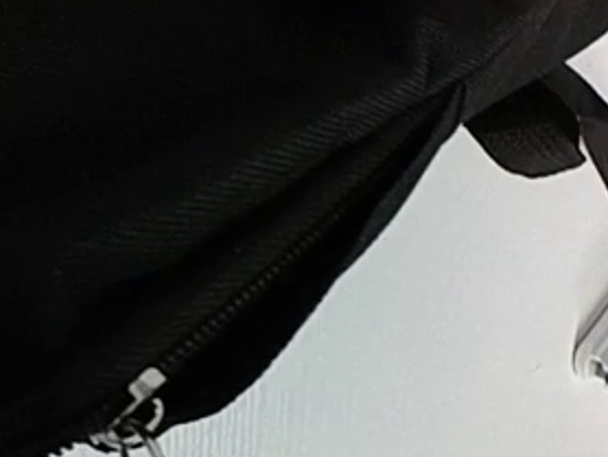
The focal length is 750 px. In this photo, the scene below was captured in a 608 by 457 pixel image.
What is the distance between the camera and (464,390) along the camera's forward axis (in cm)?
34.7

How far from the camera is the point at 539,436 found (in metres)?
0.405

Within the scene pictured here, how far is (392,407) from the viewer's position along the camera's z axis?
31.6 centimetres

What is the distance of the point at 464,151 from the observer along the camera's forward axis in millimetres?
308

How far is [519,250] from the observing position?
13.71 inches

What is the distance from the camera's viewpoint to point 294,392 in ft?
0.912

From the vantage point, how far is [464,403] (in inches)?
13.78

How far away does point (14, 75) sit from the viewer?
0.127 meters

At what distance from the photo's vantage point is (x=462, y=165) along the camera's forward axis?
30.8cm

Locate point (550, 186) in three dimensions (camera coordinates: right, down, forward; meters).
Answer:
(0.121, -0.020, 0.353)
